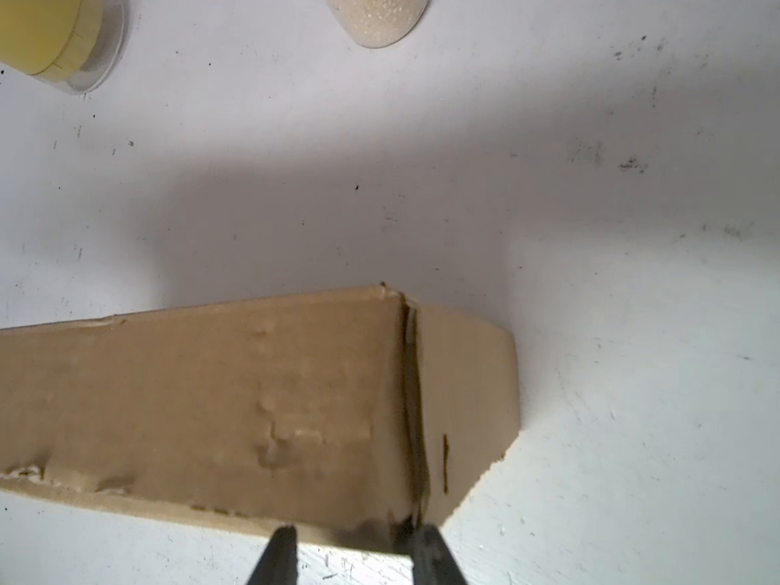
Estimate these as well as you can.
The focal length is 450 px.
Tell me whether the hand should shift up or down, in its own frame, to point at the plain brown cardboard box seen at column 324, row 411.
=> Up.
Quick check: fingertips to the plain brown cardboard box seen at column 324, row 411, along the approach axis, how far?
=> ~0.9 cm.
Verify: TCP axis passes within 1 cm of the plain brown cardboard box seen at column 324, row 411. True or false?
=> False.
